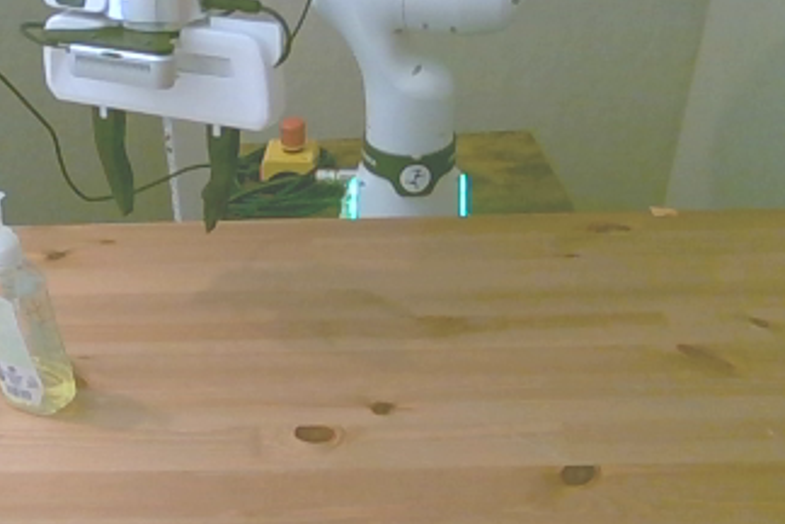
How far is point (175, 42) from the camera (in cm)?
71.6
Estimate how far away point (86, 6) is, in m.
0.712
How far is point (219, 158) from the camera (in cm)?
75.5
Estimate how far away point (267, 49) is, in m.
0.702
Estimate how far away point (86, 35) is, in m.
0.748
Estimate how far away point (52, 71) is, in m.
0.773
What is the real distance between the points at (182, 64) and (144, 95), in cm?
4.5
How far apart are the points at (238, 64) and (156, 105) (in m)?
0.084
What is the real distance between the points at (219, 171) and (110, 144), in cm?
10.0
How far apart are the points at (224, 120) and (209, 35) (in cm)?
6.5
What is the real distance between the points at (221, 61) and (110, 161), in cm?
14.8
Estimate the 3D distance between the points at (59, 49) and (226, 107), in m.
0.150
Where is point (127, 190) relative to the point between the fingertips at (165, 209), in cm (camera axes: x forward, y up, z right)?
1.2, 1.8, -3.5
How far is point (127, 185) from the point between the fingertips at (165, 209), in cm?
4.2
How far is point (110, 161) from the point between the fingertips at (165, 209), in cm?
6.2
